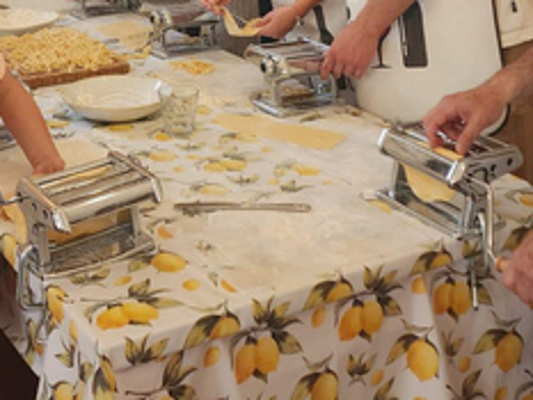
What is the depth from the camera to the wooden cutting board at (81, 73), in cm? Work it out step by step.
Edges: (22, 81), (129, 64)
True size across the line of sight ≈ 29.6 cm
Apparent size = √((129 − 22)² + (81 − 64)²) = 108 px
Focal length ≈ 840 px
Distance = focal length × true size / apparent size = 840 × 29.6 / 108 = 230.2 cm
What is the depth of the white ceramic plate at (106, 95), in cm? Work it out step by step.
Edges: (62, 100), (163, 93)
True size across the line of sight ≈ 25.1 cm
Apparent size = √((163 − 62)² + (100 − 93)²) = 101 px
Distance = focal length × true size / apparent size = 840 × 25.1 / 101 = 208.8 cm
